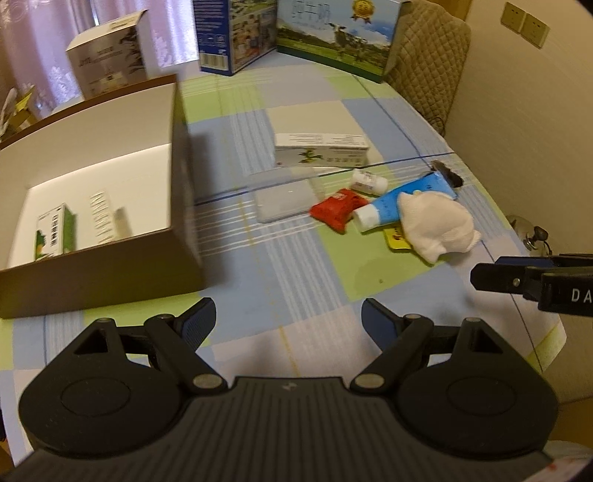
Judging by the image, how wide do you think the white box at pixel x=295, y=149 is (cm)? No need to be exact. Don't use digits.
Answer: Four centimetres.
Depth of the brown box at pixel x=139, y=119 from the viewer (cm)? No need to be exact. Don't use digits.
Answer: Thirty-two centimetres.
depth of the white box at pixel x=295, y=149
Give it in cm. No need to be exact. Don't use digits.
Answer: Thirty-four centimetres.
